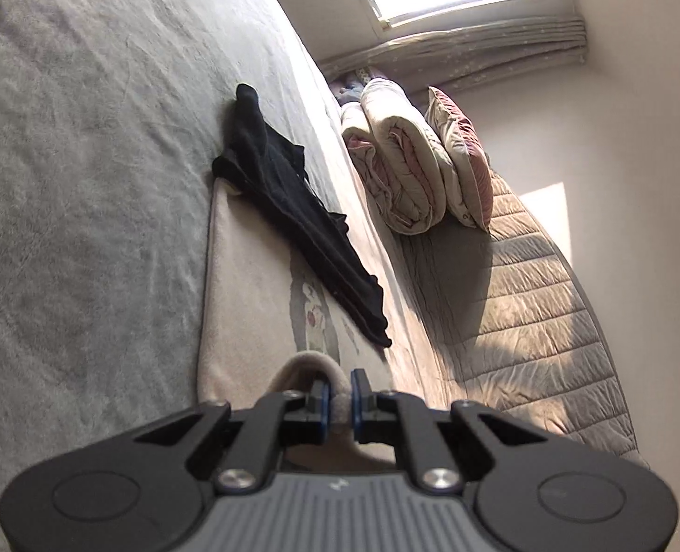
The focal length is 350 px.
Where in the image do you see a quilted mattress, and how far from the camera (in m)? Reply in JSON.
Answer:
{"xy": [529, 320], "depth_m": 1.095}

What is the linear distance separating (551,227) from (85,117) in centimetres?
168.0

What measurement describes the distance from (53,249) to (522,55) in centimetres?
302.0

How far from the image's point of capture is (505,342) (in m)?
1.061

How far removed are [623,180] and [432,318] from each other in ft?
4.413

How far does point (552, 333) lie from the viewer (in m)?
1.043

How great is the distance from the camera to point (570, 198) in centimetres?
142.7

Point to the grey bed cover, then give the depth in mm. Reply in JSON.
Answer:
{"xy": [72, 176], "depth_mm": 113}

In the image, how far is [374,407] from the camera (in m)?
0.102

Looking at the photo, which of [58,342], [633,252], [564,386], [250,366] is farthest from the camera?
[633,252]

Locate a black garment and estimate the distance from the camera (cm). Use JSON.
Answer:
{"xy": [296, 227], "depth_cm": 31.5}

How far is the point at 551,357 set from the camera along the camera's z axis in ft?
3.238

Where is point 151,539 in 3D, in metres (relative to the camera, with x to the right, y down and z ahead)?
(-0.030, 0.042, 0.037)

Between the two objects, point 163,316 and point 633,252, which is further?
point 633,252

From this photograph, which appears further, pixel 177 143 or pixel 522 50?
pixel 522 50

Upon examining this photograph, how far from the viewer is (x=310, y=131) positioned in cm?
65.0

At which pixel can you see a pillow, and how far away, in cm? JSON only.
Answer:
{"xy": [463, 158], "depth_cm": 115.2}

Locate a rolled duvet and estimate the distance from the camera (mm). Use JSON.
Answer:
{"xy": [399, 172], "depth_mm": 1186}

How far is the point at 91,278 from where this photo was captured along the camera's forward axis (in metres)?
0.112

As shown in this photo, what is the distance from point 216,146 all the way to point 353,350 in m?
0.258

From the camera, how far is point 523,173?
1.649 m

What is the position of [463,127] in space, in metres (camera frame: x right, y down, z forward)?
(0.502, -0.612, 1.270)

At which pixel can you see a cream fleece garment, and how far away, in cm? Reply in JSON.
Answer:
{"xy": [249, 293], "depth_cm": 23.2}
